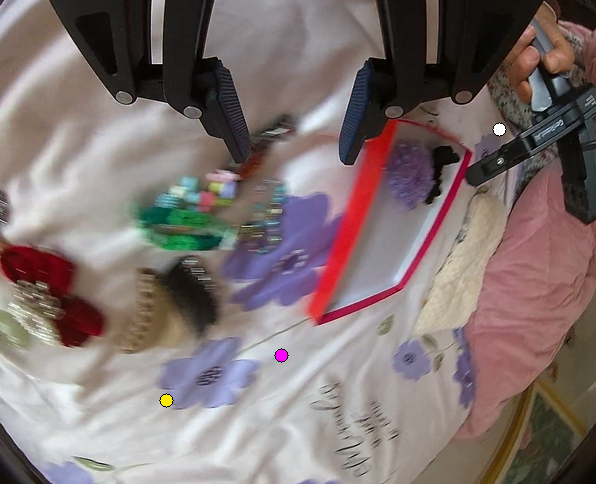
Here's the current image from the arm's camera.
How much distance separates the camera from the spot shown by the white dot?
0.377 metres.
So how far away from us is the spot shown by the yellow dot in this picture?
Depth: 0.273 metres.
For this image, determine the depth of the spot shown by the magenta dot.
Looks like 0.369 metres.
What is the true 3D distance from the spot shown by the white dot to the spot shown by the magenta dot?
Estimated: 0.660 metres.
